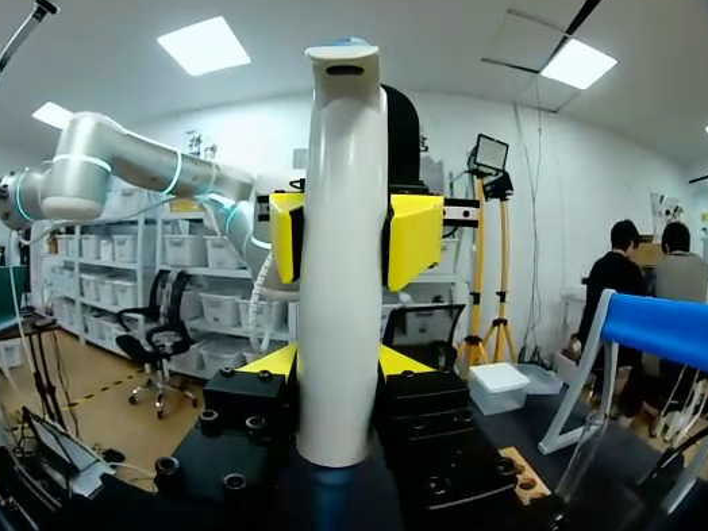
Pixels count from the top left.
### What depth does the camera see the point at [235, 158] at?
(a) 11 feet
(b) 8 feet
b

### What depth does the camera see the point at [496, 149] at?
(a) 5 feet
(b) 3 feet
a

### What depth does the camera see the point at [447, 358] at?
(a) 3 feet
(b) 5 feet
b

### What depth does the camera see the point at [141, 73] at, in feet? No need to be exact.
5 feet

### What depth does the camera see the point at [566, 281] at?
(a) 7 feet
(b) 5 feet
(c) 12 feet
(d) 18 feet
a

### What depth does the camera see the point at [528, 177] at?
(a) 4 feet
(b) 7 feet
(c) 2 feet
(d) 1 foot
b

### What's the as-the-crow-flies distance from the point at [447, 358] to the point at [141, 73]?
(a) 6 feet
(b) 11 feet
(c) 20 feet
b

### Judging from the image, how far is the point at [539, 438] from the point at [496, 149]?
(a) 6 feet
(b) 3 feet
a

